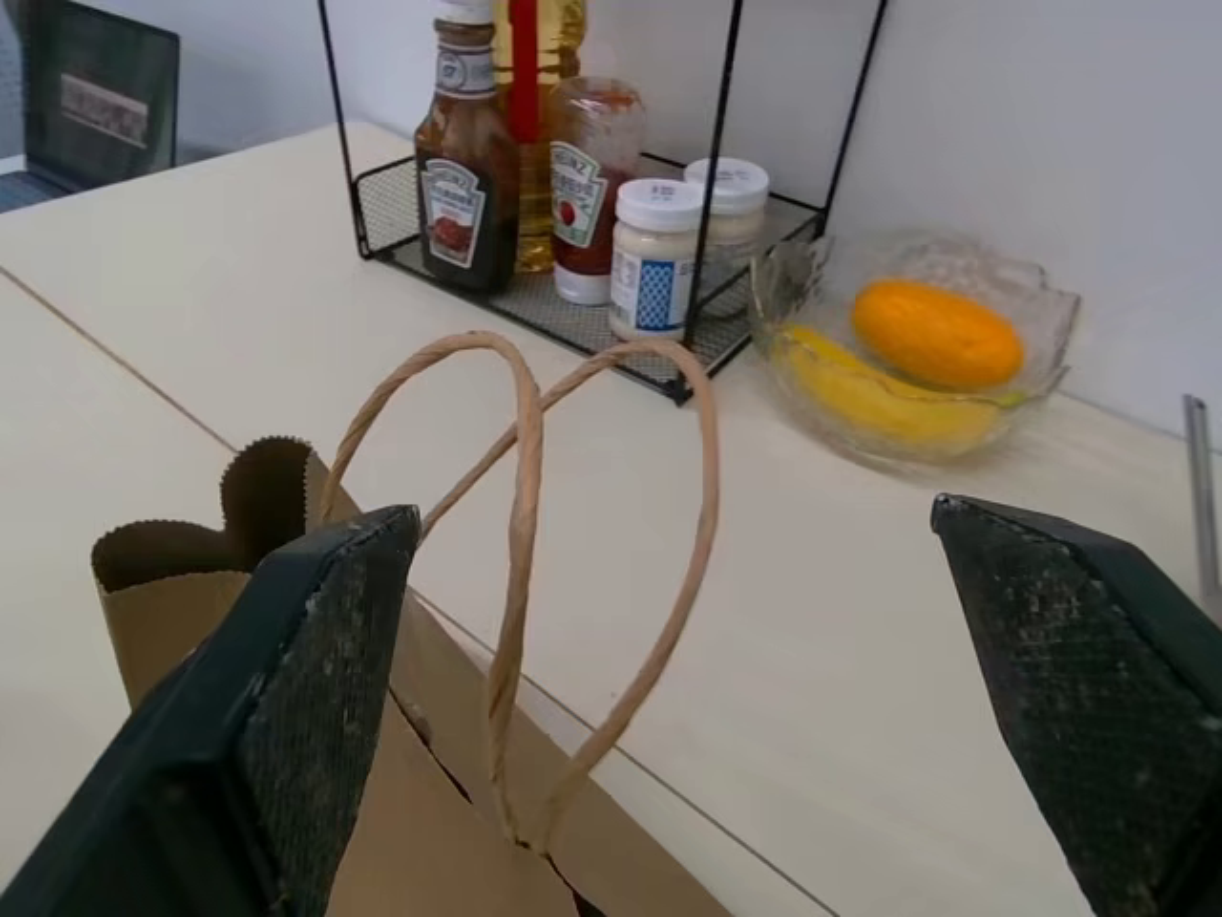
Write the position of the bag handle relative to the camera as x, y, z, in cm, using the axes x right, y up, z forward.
(-1.8, 1.7, 17.2)
